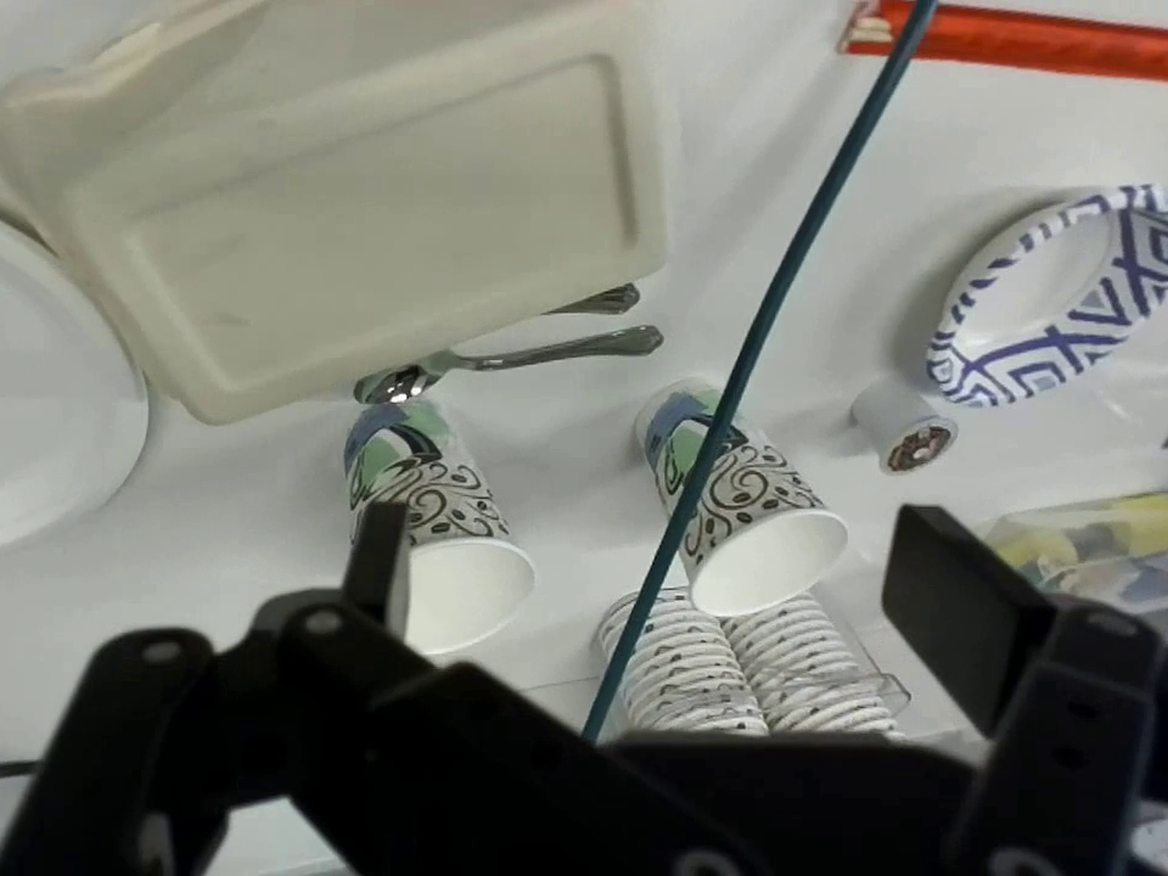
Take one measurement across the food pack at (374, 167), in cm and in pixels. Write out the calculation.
Real size ≈ 20.1 cm
Edges: (56, 254), (654, 91)
Size in pixels = √((654 − 56)² + (254 − 91)²) = 620 px
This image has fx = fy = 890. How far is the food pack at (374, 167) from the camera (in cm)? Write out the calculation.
Depth = focal length × real size / size in pixels = 890 × 20.1 / 620 = 28.9 cm
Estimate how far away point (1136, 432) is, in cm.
68.6
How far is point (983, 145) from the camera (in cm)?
43.6
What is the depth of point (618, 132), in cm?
29.8
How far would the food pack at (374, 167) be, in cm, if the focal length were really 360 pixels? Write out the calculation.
Depth = focal length × real size / size in pixels = 360 × 20.1 / 620 = 11.7 cm
